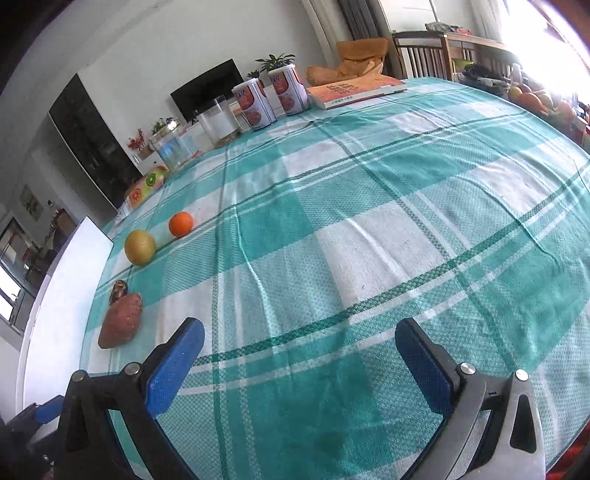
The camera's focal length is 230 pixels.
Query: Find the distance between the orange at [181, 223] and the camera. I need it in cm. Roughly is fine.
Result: 26 cm.
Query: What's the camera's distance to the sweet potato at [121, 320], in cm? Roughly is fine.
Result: 17 cm.
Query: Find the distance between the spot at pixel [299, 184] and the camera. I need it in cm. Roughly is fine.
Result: 25 cm.
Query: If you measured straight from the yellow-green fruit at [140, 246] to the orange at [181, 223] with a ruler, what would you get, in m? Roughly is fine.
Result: 0.07 m.
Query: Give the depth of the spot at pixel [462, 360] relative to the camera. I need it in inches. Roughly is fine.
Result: 4 in.
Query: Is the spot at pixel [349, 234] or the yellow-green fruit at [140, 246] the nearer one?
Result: The spot at pixel [349, 234].
